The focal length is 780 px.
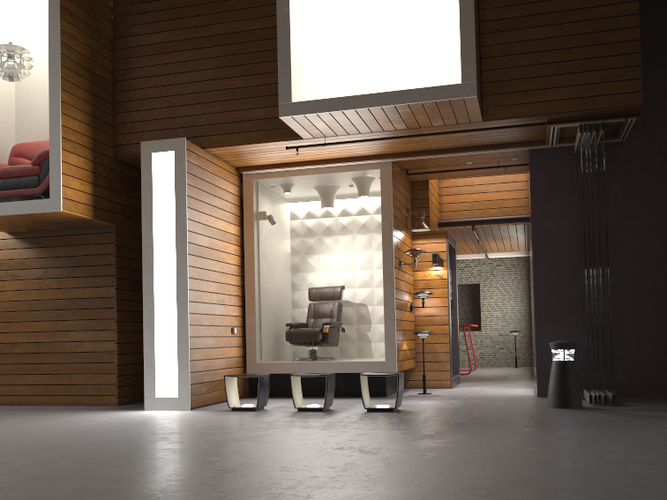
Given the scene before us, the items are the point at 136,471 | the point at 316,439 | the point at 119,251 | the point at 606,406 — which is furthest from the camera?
the point at 119,251

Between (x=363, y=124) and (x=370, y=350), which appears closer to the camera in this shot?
(x=363, y=124)

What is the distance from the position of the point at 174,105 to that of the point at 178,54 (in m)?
0.62

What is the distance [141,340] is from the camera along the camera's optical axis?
10.0 m

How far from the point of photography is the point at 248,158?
9.93 m

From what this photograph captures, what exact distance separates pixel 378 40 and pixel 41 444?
633 centimetres

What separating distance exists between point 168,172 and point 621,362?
18.9 feet

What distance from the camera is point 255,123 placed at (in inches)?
364

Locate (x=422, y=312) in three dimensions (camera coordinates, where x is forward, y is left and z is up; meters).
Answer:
(11.53, -1.30, -0.93)

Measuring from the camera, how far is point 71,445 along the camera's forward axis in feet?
18.8

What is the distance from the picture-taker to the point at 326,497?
3706 mm

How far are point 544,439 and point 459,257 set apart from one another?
12071mm

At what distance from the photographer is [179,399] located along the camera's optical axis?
8.60 metres

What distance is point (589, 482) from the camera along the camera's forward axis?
13.1 feet

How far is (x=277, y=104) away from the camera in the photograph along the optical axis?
30.2 feet

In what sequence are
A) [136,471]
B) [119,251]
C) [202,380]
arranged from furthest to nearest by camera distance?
[119,251] → [202,380] → [136,471]

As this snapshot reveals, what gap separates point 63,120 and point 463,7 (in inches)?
173

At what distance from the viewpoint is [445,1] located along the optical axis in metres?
9.66

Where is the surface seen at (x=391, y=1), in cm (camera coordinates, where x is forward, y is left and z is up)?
(982, -70, 302)

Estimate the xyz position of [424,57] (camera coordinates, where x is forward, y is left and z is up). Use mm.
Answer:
(9647, -1090, 2299)

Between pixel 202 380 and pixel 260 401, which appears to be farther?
pixel 202 380

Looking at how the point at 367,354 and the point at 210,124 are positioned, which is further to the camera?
the point at 367,354

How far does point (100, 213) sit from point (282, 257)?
319cm
